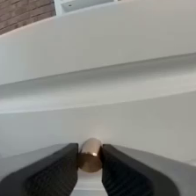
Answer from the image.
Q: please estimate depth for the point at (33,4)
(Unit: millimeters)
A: 790 millimeters
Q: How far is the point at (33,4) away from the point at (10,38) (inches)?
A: 41 inches
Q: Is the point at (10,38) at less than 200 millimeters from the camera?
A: yes
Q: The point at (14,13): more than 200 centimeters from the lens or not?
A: no
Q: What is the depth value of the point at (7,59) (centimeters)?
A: 10 centimeters
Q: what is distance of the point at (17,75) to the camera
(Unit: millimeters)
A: 100 millimeters
